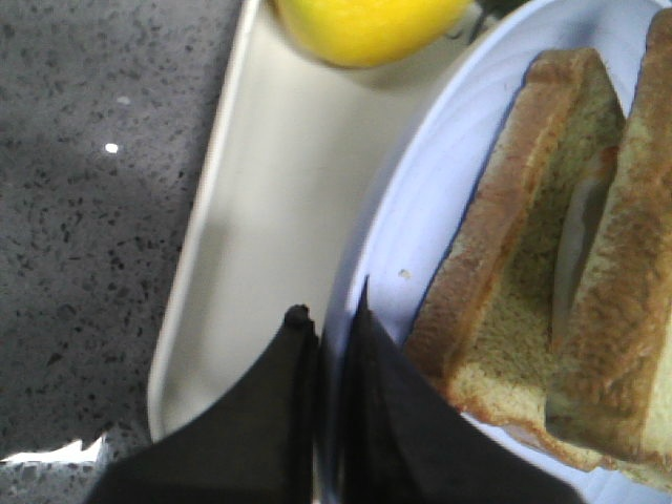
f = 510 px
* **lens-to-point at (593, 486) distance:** 19 cm
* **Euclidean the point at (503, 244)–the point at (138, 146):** 11 cm
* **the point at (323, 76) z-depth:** 19 cm
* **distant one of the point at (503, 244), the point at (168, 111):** the point at (168, 111)
